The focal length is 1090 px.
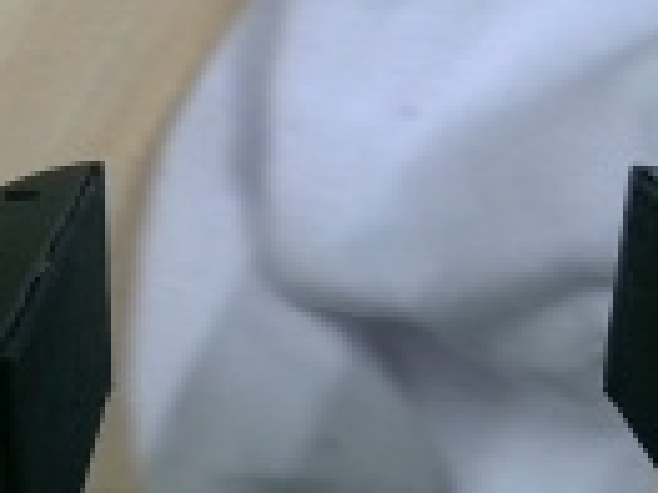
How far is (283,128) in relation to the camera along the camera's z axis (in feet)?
0.498

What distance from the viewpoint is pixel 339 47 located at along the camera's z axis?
0.517ft

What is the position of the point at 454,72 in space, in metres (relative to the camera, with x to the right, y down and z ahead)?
(0.018, -0.025, 0.159)

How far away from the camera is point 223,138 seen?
15.5 cm

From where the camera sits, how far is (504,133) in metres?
0.150

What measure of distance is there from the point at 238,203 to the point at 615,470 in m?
0.064

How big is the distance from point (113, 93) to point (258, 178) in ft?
0.082

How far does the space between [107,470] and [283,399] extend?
25 mm

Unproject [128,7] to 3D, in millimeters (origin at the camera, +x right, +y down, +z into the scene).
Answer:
(-30, -35, 159)

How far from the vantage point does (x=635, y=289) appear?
0.104 m

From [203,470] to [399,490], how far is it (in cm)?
2.7

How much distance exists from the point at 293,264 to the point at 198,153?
2.2cm

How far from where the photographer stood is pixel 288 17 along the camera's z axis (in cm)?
15.8

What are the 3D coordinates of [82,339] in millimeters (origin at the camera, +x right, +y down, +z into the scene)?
(-22, 8, 98)

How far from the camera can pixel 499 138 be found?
0.492 feet

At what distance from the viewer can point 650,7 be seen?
0.551ft

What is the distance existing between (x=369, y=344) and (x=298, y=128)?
32 mm

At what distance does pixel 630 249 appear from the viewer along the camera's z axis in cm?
10.6
